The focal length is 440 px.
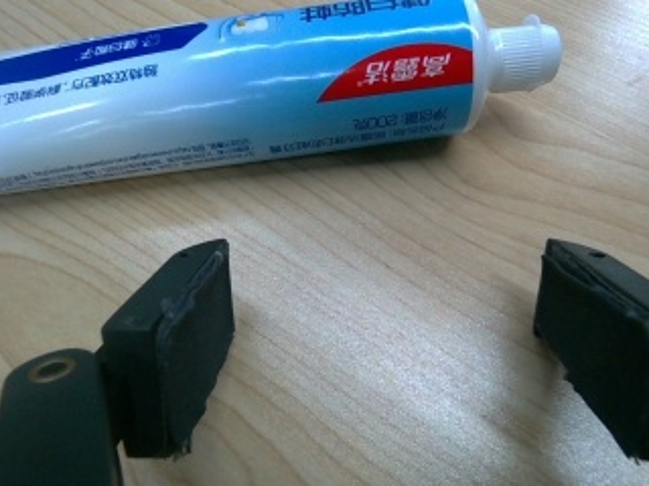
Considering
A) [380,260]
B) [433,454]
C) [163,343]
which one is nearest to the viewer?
[163,343]

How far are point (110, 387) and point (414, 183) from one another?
0.297ft

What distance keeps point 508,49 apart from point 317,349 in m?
0.090

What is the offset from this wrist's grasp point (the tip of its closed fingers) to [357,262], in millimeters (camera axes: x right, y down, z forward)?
(-6, -4, 1)

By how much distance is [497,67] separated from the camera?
113 mm

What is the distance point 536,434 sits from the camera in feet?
0.298

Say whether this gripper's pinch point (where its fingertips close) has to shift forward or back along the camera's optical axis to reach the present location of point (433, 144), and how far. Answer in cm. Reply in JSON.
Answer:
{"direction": "forward", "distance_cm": 1.9}

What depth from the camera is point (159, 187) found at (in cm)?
12.8

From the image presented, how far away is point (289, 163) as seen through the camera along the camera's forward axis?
0.428 feet

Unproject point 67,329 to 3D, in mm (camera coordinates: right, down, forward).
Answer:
(-62, 21, 109)

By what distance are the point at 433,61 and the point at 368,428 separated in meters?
0.085

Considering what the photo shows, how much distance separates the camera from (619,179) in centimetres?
12.2

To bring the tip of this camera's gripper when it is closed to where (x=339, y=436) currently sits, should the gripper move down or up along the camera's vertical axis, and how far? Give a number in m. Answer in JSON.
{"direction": "down", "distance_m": 0.033}

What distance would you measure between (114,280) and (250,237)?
36 mm

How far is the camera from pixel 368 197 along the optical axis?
0.403 ft

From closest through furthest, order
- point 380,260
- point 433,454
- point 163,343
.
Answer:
1. point 163,343
2. point 433,454
3. point 380,260

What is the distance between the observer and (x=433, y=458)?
9.0 centimetres

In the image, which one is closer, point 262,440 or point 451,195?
point 262,440

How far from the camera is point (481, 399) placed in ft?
0.311

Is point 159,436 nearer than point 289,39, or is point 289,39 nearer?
point 159,436

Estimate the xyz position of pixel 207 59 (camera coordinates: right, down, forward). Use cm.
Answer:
(-2.8, -4.4, 10.6)

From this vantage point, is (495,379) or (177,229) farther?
(177,229)

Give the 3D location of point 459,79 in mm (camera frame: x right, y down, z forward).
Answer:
(33, -39, 104)

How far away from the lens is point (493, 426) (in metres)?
0.092

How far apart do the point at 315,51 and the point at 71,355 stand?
0.081 metres

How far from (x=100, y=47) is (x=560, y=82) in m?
0.138

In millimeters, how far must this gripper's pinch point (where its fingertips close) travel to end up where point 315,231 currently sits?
21
